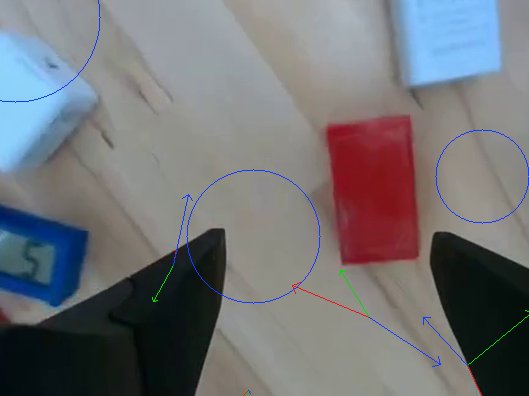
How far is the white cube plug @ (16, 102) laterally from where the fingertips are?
left by 12 cm
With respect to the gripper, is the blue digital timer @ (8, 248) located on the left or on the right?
left
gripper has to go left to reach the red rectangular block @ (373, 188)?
no
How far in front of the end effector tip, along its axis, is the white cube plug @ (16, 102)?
approximately 6 cm
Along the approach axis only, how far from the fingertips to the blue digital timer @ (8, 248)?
approximately 6 cm
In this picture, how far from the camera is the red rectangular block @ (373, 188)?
approximately 16 cm
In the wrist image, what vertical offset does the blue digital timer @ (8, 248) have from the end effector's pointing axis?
down by 4 cm
